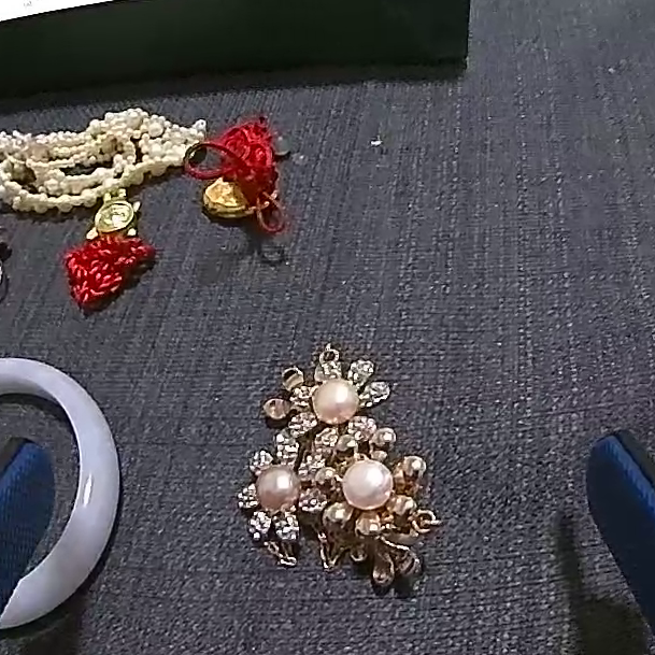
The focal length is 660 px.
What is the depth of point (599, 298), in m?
0.15
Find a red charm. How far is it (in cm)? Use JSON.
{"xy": [243, 178], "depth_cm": 16.9}
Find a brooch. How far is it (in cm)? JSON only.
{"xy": [326, 483], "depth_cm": 12.1}
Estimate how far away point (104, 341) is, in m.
0.17
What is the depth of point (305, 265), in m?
0.17
